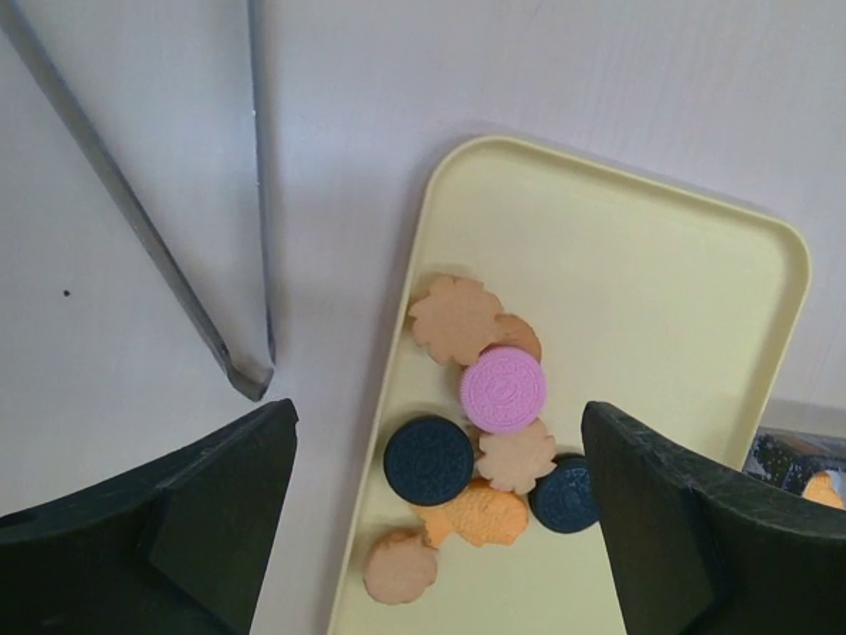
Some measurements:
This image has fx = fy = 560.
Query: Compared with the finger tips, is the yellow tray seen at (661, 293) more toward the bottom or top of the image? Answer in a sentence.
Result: The yellow tray seen at (661, 293) is closer to the top edge than the finger tips.
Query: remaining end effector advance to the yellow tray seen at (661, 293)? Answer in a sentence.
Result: Depth-wise, along the approach, the yellow tray seen at (661, 293) lies in front of the fingers by 5.3 inches.
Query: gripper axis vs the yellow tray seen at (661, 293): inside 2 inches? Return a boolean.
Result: False
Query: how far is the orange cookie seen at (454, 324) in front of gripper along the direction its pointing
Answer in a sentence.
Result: Ignoring sideways offset, the orange cookie seen at (454, 324) is ahead of the fingertips along the gripper's axis by 3.9 inches.
